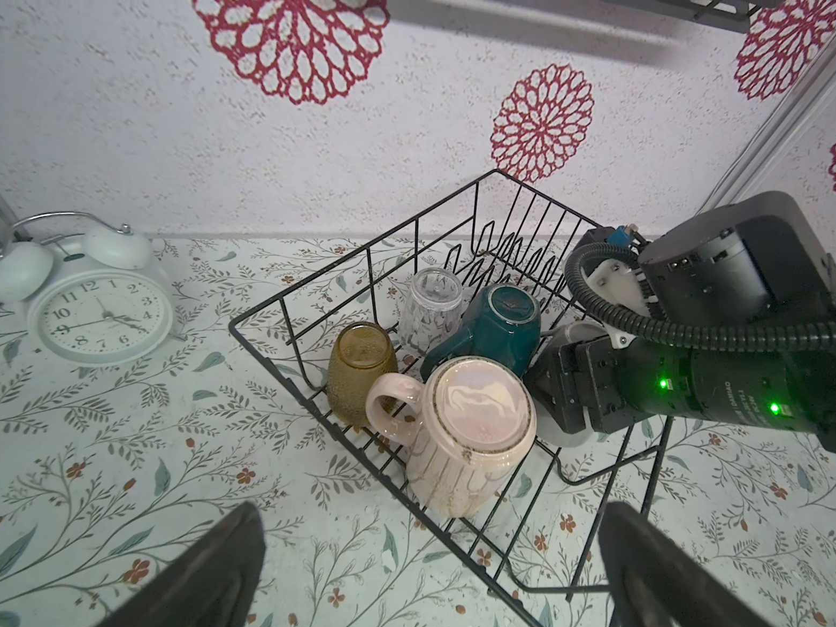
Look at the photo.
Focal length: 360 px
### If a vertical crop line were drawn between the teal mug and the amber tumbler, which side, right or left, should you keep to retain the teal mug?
right

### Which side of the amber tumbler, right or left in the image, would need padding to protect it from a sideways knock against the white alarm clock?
left

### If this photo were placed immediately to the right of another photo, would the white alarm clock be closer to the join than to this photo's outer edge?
yes

